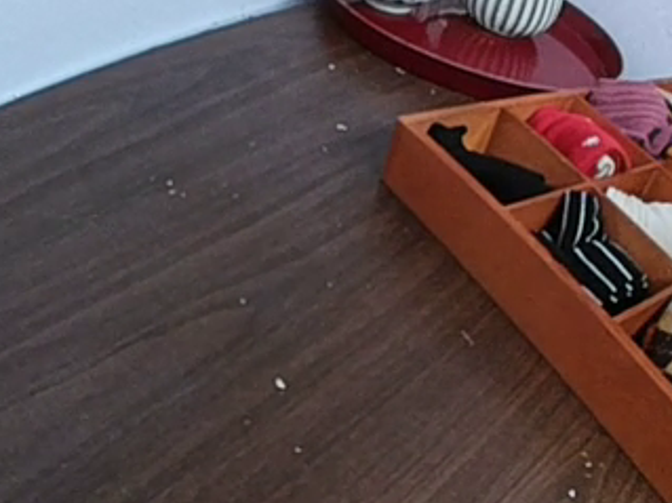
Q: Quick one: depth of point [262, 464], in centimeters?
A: Its depth is about 29.6 centimeters.
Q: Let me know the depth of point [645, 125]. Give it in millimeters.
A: I'd estimate 491 millimeters.
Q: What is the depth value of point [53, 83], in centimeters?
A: Close to 48.3 centimeters.
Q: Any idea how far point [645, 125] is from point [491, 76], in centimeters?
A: I get 12.7 centimeters.
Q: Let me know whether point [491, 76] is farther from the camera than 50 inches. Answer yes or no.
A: no
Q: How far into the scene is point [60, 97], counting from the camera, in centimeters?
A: That's 46.2 centimeters.
